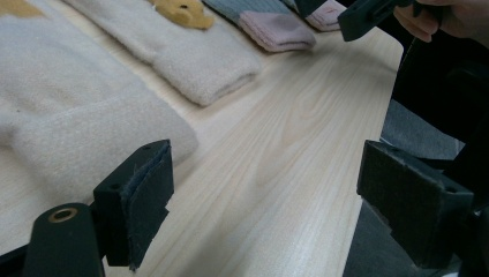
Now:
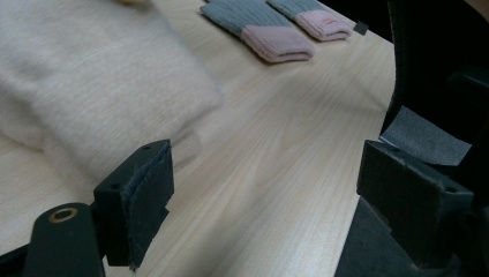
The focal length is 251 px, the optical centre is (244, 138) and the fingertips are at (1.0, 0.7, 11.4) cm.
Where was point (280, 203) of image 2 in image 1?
[283, 205]
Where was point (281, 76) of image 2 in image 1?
[281, 67]
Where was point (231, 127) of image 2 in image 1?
[229, 121]
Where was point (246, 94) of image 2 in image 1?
[244, 85]
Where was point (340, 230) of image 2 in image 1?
[346, 233]
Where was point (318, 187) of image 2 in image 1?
[322, 187]
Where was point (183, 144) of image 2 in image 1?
[178, 141]
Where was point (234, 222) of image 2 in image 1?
[234, 226]
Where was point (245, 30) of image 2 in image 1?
[242, 16]
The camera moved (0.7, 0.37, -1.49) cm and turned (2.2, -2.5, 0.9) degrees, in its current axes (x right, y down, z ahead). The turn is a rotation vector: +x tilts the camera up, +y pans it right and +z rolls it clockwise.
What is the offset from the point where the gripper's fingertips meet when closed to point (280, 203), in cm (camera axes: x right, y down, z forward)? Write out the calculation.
Same point in image 1: (283, 205)
Lens distortion: small
Without the rotation = (283, 205) rotated by (-2.2, 2.5, -0.9) degrees = (296, 215)
Disparity in x = 296 - 280 = 16 px
Pixels from centre = 296 - 244 = 52 px
Depth = (focal length × move right - pixels from centre × move ahead) / disparity = (251 × 0.7 - 52 × (-1.49)) / 16 = (175.7 - (-77.48)) / 16 = 253.18 / 16 = 15.8 cm
Right of the camera = (x - centre x) × depth / focal length = (280 - 244) × 15.8 / 251 = 2.3 cm
Down from the camera = (y - centre y) × depth / focal length = (203 - 138) × 15.8 / 251 = 4.1 cm
Offset = (right, down, depth) - fingertips = (2.3, 4.1, 15.8) - (1.0, 0.7, 11.4) = (1.3, 3.4, 4.4) cm
Between the fingers? no
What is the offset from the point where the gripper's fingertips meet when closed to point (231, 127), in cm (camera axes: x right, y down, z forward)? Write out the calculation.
Same point in image 1: (229, 121)
Lens distortion: small
Without the rotation = (229, 121) rotated by (-2.2, 2.5, -0.9) degrees = (240, 131)
Disparity in x = 240 - 231 = 9 px, too small to triangulate
Depth by eye ≈ 19.7 cm
Right of the camera = (x - centre x) × depth / focal length = (231 - 244) × 19.7 / 251 = -1.0 cm
Down from the camera = (y - centre y) × depth / focal length = (127 - 138) × 19.7 / 251 = -0.9 cm
Offset = (right, down, depth) - fingertips = (-1.0, -0.9, 19.7) - (1.0, 0.7, 11.4) = (-2.0, -1.6, 8.3) cm
Between the fingers? no
